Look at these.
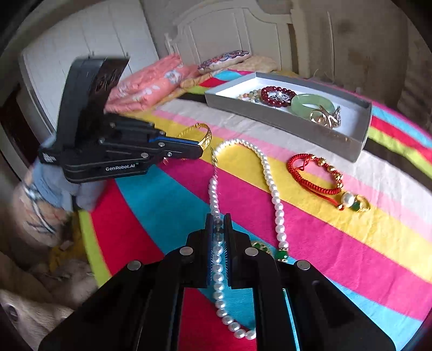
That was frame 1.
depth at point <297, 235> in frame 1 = 122 mm.
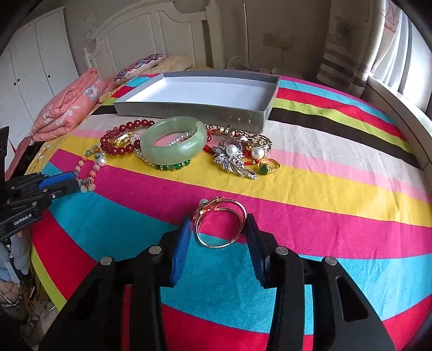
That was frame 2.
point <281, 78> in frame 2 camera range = 340 mm.
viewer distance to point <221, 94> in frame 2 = 278 mm.
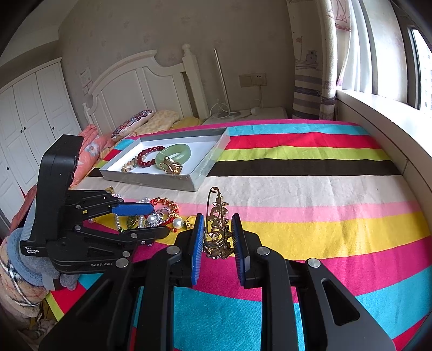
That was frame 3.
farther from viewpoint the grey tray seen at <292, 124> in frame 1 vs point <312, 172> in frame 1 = The grey tray seen at <292, 124> in frame 1.
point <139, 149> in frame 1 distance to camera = 137 mm.
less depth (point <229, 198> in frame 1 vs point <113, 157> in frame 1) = Point <113, 157> in frame 1.
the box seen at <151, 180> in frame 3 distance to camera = 267 mm.
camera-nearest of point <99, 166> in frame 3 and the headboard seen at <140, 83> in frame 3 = Point <99, 166> in frame 3.
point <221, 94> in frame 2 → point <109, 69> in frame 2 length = 1656 mm.
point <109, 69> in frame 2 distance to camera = 1125 mm.
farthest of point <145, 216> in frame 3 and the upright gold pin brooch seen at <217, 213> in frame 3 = Point <145, 216> in frame 3.
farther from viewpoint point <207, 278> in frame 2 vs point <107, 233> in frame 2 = Point <107, 233> in frame 2.
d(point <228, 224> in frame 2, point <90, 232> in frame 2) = 144 mm.
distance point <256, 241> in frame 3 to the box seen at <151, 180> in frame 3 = 227 mm.
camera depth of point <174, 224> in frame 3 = 191 mm.
